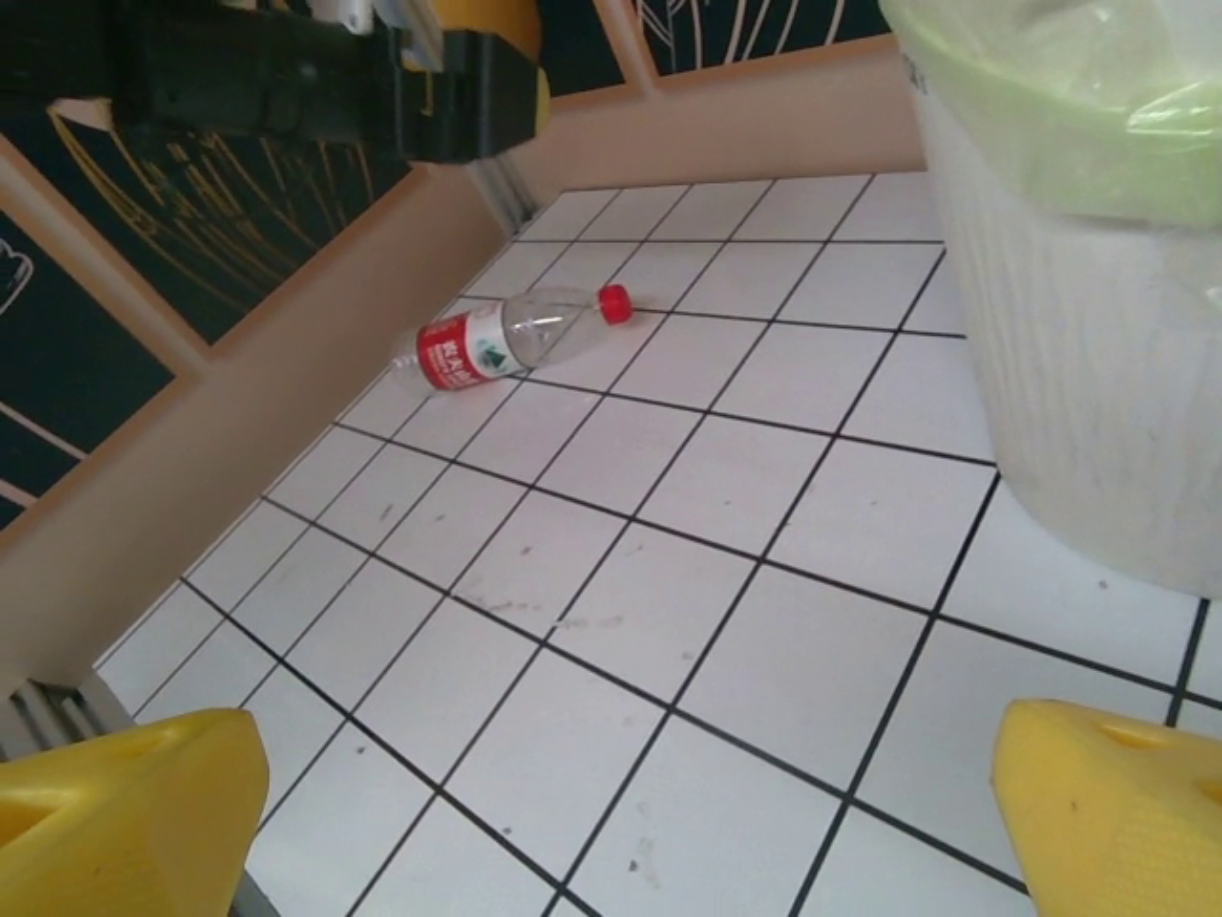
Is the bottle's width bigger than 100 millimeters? Nope
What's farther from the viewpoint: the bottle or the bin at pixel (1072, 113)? bottle
